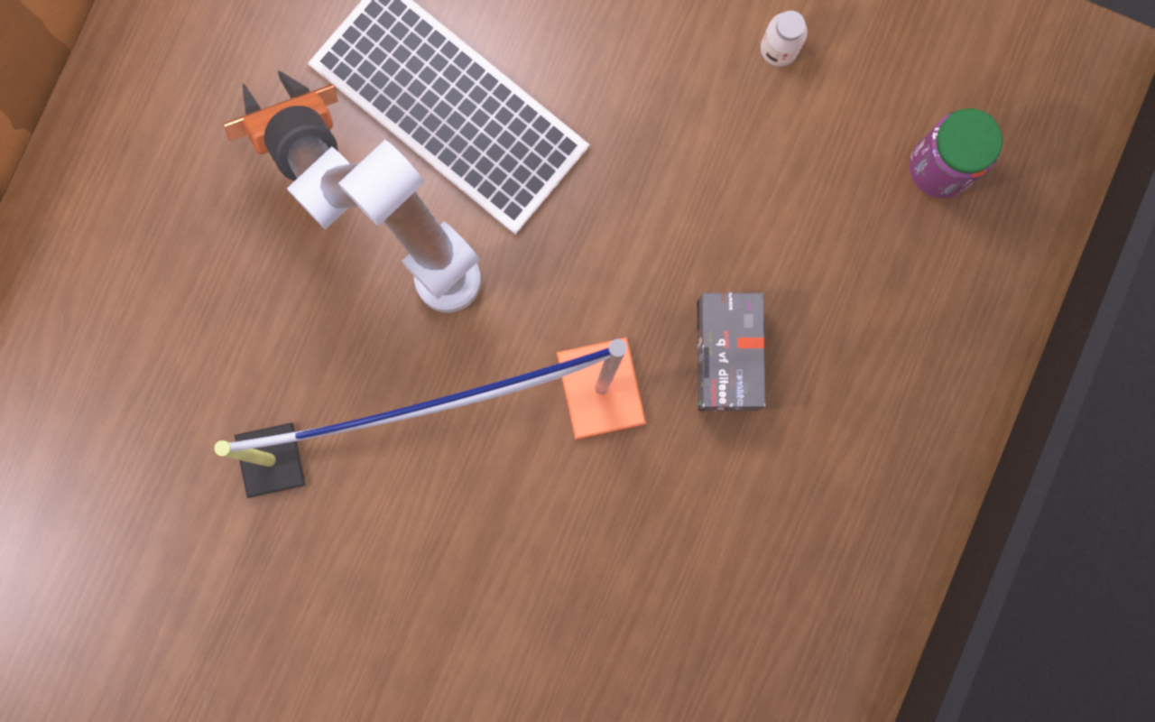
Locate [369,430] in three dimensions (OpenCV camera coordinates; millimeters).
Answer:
(-229, 76, 1940)

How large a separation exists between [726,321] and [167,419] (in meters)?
0.623

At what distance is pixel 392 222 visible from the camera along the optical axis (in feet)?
5.506

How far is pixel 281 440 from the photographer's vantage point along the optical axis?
1679 mm

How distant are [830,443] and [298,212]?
0.645m

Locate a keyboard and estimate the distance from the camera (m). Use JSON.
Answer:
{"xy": [450, 107], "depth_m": 1.959}

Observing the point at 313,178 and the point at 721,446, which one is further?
the point at 721,446

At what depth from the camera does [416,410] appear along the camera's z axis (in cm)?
166.3

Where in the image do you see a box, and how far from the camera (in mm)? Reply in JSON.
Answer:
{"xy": [731, 352], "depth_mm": 1885}

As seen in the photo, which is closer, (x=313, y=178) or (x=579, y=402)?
(x=313, y=178)

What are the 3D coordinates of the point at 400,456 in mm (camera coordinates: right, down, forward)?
(-195, 105, 1938)

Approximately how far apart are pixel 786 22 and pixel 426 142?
1.366 feet

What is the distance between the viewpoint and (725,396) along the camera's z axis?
6.168 ft

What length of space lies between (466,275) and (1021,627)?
1.268 m

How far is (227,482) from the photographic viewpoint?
76.06 inches

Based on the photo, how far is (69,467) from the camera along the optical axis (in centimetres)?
193.0

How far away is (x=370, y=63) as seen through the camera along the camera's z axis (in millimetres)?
1962

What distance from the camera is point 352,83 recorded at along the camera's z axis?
1.960m
